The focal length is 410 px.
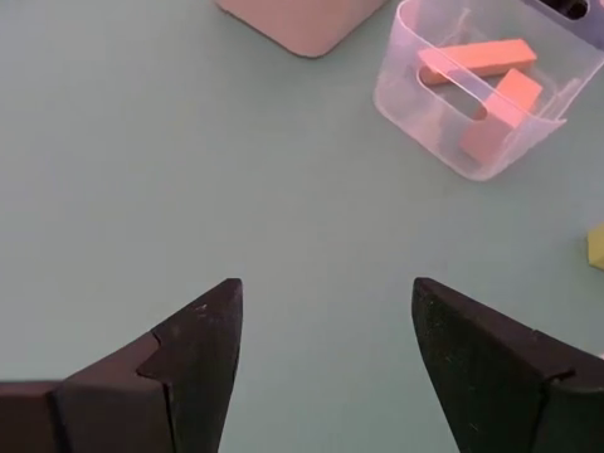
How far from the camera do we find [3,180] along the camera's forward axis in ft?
0.842

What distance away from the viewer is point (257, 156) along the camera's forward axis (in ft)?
0.989

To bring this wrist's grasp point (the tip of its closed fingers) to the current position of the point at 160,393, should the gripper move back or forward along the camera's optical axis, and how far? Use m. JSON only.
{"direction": "back", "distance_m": 0.053}

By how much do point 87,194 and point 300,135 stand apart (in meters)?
0.158

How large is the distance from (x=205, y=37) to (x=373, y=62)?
15.0 centimetres

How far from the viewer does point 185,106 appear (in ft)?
1.020

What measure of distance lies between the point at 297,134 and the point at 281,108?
27 mm

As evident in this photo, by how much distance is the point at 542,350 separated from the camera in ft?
0.219

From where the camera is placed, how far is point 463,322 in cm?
8.0

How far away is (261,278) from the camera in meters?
0.258

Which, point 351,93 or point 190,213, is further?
point 351,93

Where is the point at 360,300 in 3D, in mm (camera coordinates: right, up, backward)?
(37, -47, -263)

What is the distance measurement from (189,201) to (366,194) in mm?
127

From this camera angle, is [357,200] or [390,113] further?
[390,113]

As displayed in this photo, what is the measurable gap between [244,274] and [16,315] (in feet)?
0.427

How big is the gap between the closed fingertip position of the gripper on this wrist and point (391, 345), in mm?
161

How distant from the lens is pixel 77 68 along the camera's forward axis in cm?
31.0

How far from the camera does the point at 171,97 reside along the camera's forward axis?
31.3 centimetres

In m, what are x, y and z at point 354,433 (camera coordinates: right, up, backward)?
(0.029, -0.115, -0.226)

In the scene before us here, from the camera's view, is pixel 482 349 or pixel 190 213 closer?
pixel 482 349

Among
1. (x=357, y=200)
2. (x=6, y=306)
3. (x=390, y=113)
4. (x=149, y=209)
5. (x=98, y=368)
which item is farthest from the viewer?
(x=390, y=113)

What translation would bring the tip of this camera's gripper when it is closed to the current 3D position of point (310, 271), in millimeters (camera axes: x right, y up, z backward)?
(-2, -9, -157)

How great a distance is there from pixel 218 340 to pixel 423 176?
27.1 centimetres

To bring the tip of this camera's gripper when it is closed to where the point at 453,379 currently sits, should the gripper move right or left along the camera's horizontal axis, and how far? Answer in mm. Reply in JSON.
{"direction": "right", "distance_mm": 24}

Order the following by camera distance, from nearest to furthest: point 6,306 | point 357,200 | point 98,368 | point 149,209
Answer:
point 98,368
point 6,306
point 149,209
point 357,200

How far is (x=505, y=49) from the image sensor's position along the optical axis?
38.8cm

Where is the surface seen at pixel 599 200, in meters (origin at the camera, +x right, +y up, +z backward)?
(0.245, 0.021, -0.341)
